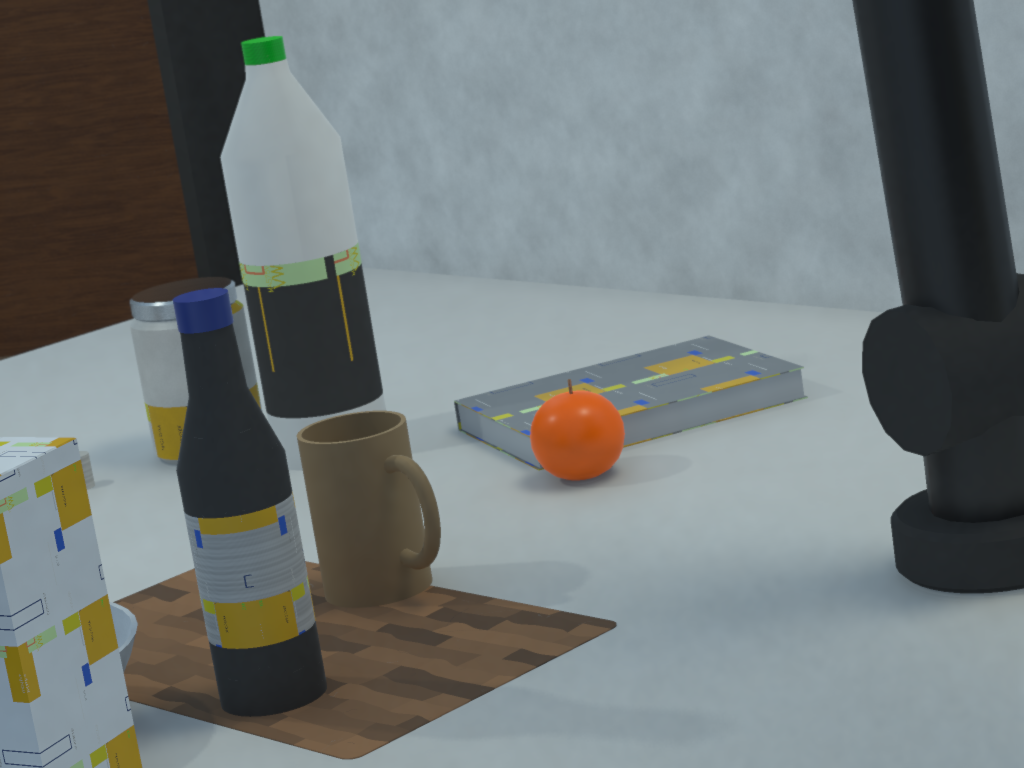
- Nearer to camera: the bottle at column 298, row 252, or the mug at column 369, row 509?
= mug
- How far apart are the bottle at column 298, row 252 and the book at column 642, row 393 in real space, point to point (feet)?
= 0.9
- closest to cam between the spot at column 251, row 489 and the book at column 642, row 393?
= spot at column 251, row 489
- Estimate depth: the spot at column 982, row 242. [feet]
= 4.5
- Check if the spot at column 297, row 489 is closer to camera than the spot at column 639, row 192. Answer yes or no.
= yes
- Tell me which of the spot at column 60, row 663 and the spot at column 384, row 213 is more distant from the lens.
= spot at column 384, row 213
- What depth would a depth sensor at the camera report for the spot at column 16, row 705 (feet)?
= 3.9
